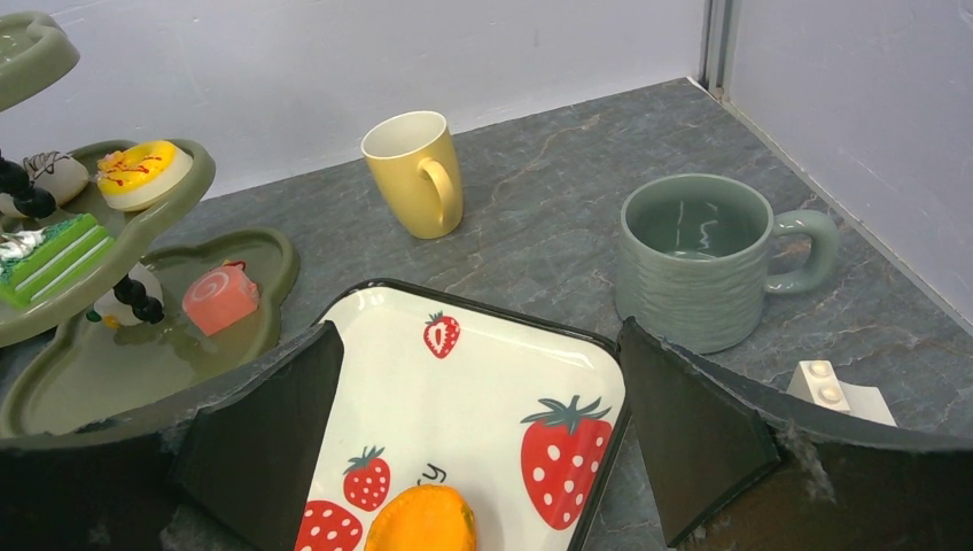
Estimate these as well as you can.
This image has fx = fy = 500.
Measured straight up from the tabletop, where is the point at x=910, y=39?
10.7 centimetres
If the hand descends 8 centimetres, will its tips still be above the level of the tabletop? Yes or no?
Yes
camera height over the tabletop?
30.0 centimetres
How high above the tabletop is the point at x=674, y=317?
3.9 centimetres
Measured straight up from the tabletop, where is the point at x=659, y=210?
6.7 centimetres
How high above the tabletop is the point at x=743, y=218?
7.1 centimetres
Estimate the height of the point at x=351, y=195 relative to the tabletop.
0.0 centimetres
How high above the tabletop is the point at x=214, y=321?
1.7 centimetres
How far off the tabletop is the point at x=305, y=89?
9.1 centimetres
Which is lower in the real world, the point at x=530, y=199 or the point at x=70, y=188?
The point at x=530, y=199
